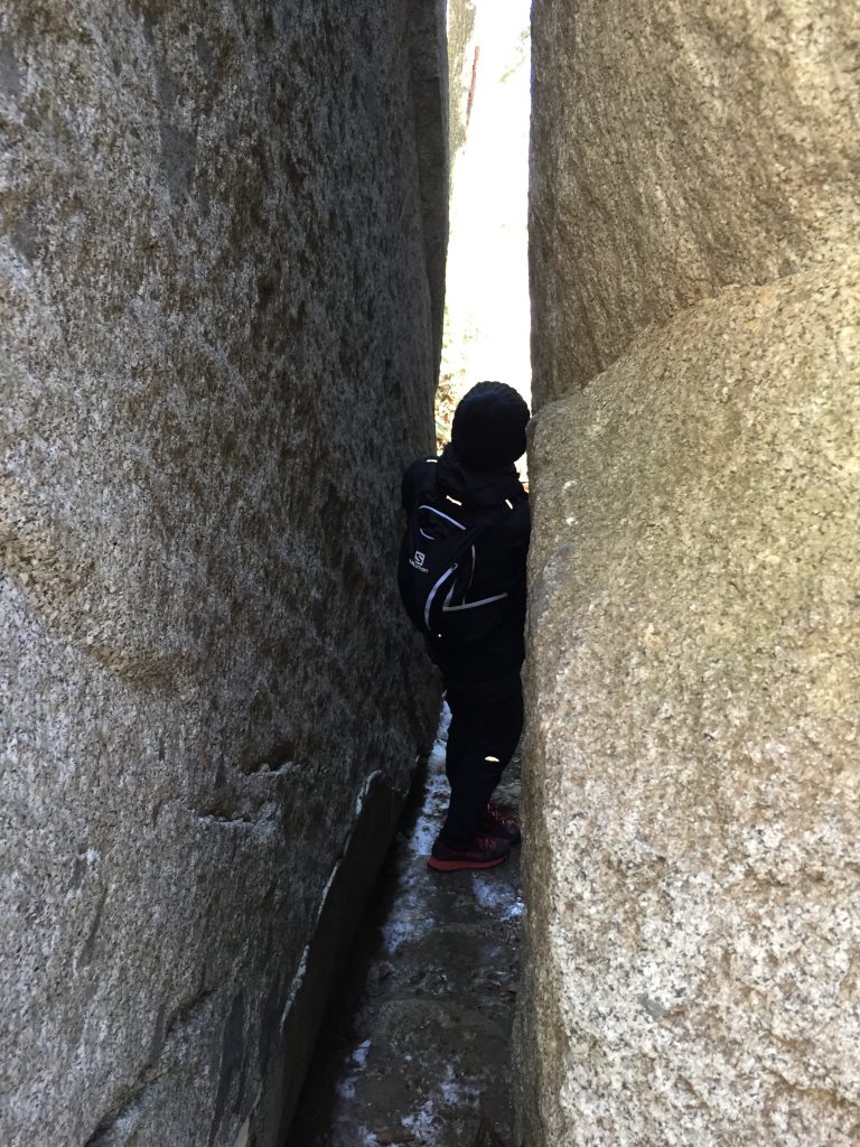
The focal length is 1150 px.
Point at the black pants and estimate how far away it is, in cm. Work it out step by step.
Pixel: (477, 757)
Edge pixels: (452, 848), (517, 679)
Apparent span = √((517 − 452)² + (848 − 679)²) = 181 px
Physical span ≈ 60.8 cm
Depth = focal length × physical span ÷ apparent span = 1150 × 60.8 ÷ 181 = 386.3 cm
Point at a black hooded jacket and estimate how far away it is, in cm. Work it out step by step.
Pixel: (491, 570)
Edge pixels: (451, 444), (495, 697)
Apparent span = √((495 − 451)² + (697 − 444)²) = 257 px
Physical span ≈ 76.3 cm
Depth = focal length × physical span ÷ apparent span = 1150 × 76.3 ÷ 257 = 341.4 cm
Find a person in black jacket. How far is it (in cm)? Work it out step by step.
Pixel: (487, 623)
Edge pixels: (477, 867), (487, 382)
Apparent span = √((487 − 477)² + (867 − 382)²) = 485 px
Physical span ≈ 150.5 cm
Depth = focal length × physical span ÷ apparent span = 1150 × 150.5 ÷ 485 = 356.9 cm
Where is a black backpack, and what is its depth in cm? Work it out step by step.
Pixel: (446, 568)
Edge pixels: (443, 495), (447, 637)
Apparent span = √((447 − 443)² + (637 − 495)²) = 142 px
Physical span ≈ 41.7 cm
Depth = focal length × physical span ÷ apparent span = 1150 × 41.7 ÷ 142 = 337.7 cm
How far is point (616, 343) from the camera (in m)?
2.633
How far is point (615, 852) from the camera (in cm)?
211.6
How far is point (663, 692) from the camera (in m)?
2.147
